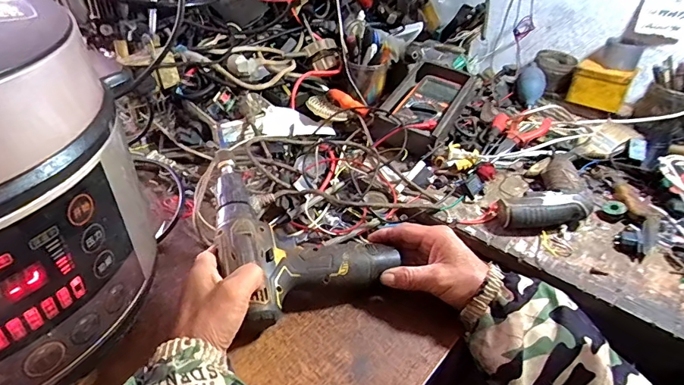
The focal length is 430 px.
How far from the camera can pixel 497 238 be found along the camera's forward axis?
55.6 cm

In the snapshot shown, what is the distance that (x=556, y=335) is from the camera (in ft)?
1.364

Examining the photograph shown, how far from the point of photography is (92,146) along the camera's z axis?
0.938 ft

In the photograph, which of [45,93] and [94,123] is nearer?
[45,93]

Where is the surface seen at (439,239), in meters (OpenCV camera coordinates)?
(0.108, 0.052, 0.472)

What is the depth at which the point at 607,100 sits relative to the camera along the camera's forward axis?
0.903 m

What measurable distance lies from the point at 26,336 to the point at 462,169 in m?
0.550

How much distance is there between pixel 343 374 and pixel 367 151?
34.9 cm

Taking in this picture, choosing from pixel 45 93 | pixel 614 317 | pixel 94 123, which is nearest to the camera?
pixel 45 93

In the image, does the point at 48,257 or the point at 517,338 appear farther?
the point at 517,338

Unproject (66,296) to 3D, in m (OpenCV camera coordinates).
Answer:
(-0.182, 0.069, 0.281)

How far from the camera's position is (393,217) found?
60.8 cm

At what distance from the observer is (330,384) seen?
1.332 ft

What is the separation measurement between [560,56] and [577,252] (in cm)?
74.1

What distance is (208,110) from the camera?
0.745 metres

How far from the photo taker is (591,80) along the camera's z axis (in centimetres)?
91.9

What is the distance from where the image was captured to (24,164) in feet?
0.779

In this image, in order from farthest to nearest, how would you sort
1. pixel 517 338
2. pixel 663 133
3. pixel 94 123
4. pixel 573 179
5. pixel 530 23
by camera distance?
pixel 530 23 > pixel 663 133 > pixel 573 179 > pixel 517 338 > pixel 94 123

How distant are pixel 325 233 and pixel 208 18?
600 millimetres

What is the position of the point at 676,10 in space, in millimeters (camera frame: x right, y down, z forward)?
(673, -366, 861)

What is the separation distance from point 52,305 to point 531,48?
117.4 cm

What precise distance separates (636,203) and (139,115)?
77.2 cm

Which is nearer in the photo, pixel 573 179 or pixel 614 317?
pixel 614 317
